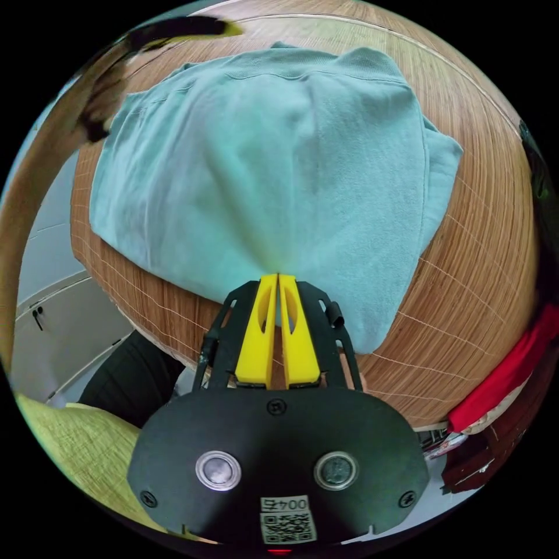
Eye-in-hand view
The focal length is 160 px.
> I want to know how far pixel <137, 314> is from the camera.
A: 11 inches B: 6 inches
A
> Give me the depth of pixel <307, 230>.
A: 6 inches B: 4 inches C: 8 inches D: 12 inches
A
> Estimate how far from the lens pixel <187, 189> is.
A: 6 inches B: 2 inches C: 3 inches
A
> Quick sanity check: pixel <374, 276> more than 3 inches out from the camera?
A: Yes B: No
A
